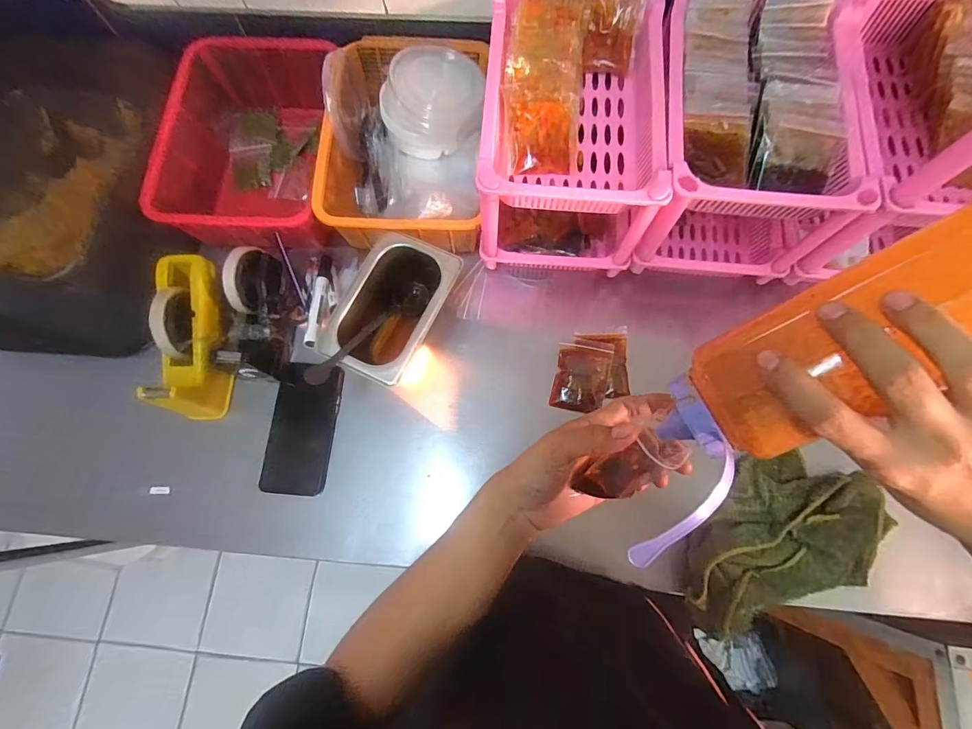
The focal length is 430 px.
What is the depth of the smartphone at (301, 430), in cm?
55.1
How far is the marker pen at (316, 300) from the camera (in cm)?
54.3
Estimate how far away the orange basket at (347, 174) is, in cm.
60.0
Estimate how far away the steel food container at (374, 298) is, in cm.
54.3
